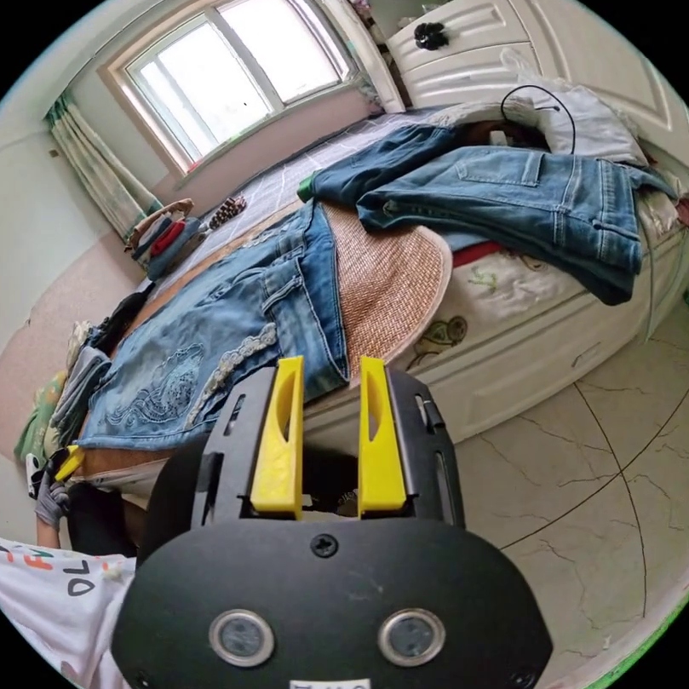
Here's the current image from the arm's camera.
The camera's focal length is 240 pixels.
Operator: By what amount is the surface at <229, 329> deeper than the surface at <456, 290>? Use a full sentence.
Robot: The camera's distance to the surface at <229, 329> is greater than its distance to the surface at <456, 290> by 11.8 cm.
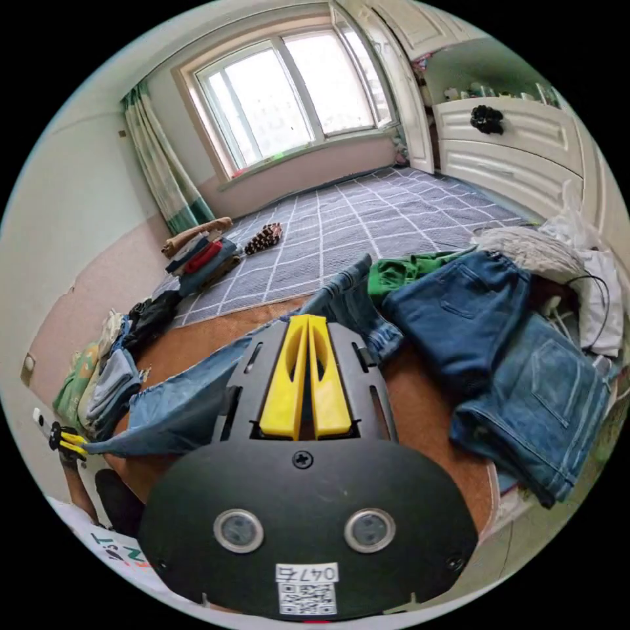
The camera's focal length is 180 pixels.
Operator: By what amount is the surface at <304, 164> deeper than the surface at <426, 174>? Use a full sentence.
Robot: The camera's distance to the surface at <304, 164> is greater than its distance to the surface at <426, 174> by 58.3 cm.
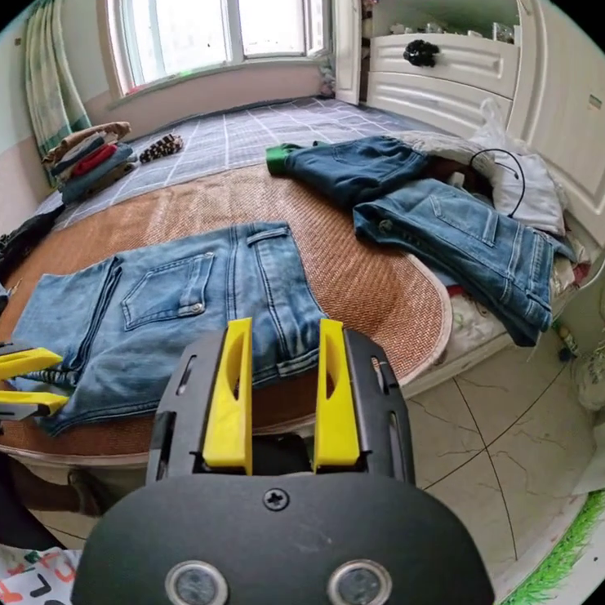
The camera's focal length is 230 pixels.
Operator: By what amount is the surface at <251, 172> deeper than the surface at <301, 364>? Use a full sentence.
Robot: The camera's distance to the surface at <251, 172> is greater than its distance to the surface at <301, 364> by 50.5 cm.
